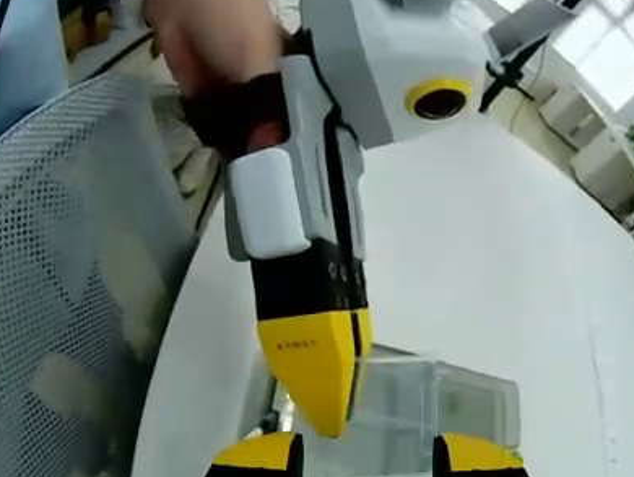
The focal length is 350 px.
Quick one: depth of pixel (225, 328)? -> Close to 24.8 centimetres.
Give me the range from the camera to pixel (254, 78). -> It's roughly 11.3 centimetres from the lens.
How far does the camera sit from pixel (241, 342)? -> Around 24.6 centimetres.
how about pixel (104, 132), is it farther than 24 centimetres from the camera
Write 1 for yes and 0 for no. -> 0
